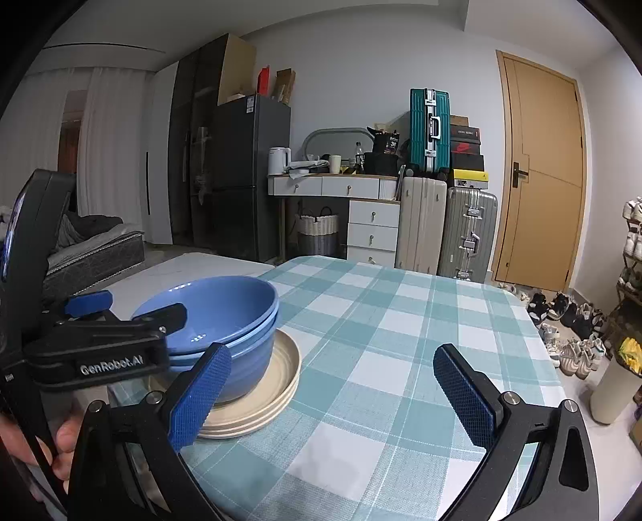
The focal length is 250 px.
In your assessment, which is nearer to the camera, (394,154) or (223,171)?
(394,154)

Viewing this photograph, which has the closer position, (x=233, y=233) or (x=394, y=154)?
(x=394, y=154)

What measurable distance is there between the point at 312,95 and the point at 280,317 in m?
2.24

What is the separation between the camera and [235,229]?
78.15 inches

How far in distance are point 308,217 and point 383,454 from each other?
1.66 m

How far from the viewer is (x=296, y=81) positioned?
5.940 ft

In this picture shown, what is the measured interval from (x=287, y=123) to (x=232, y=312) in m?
2.21

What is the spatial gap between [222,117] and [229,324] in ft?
7.01

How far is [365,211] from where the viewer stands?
160.9cm

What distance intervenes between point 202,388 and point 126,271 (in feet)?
5.43

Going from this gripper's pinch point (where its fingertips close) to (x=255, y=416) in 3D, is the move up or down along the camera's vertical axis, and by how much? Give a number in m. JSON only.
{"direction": "down", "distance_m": 0.100}

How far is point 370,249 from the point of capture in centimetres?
169.1

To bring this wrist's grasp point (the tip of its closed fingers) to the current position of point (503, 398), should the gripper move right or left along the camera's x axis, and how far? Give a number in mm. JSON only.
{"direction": "right", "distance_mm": 58}

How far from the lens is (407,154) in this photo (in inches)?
59.33

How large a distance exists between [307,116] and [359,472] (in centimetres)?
242.1

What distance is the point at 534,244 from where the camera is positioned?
162.3 centimetres

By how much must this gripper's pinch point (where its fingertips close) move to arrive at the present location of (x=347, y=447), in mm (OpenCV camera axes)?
(14, 140, 82)

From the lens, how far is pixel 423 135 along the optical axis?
52.31 inches

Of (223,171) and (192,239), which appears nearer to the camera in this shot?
(223,171)

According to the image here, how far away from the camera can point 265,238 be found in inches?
78.92

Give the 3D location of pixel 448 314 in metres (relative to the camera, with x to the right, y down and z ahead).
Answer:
(0.244, 0.078, 0.474)

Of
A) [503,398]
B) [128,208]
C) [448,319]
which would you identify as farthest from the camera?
[128,208]

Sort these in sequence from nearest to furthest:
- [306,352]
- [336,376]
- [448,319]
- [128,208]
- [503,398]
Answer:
[503,398] → [336,376] → [306,352] → [448,319] → [128,208]

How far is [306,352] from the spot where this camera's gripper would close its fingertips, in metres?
0.25

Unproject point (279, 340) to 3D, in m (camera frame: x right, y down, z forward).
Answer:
(-0.073, 0.086, 0.325)

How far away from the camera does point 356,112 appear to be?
1.77m

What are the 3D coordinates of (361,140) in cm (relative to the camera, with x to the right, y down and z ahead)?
(24.1, -113.1, 180.0)
